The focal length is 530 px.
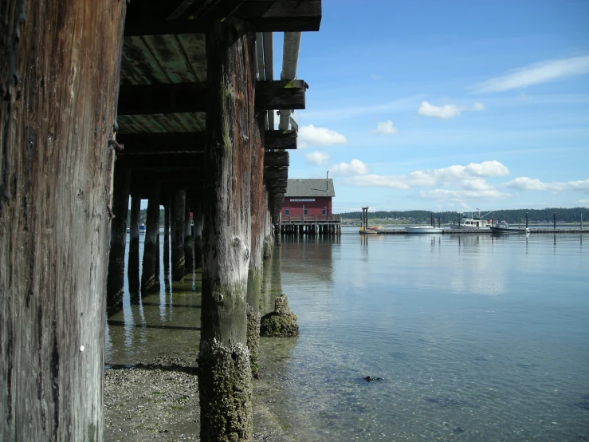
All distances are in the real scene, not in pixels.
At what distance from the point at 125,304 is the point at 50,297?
11.9m

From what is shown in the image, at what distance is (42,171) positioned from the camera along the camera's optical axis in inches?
59.2

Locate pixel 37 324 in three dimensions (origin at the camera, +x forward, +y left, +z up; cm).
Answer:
(151, 73, -29)

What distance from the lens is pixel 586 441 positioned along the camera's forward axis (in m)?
5.32

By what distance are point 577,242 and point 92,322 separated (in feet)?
203

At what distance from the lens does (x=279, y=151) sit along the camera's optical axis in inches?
583

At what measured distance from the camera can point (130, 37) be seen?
5.48 m

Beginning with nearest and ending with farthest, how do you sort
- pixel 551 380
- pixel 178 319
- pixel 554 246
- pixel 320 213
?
pixel 551 380
pixel 178 319
pixel 554 246
pixel 320 213

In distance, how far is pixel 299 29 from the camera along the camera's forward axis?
4.66 metres

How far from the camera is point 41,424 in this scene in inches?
59.8

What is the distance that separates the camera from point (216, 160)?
409cm

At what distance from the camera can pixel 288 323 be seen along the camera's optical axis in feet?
30.8

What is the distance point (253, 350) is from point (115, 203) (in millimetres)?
6847

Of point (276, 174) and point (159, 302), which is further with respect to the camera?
point (276, 174)

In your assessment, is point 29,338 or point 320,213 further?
point 320,213

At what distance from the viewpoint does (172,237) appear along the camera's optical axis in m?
17.6

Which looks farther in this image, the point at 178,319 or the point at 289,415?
the point at 178,319

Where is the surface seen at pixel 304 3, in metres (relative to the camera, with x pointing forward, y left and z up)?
(4.41, -0.08, 1.79)

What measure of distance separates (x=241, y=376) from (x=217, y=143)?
1.81 metres

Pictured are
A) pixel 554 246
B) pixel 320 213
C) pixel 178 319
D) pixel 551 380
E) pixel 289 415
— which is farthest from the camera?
pixel 320 213

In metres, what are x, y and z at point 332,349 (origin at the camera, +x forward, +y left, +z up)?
(8.66, -0.62, -2.08)

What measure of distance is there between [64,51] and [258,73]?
595 cm

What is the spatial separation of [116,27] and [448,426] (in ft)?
17.2
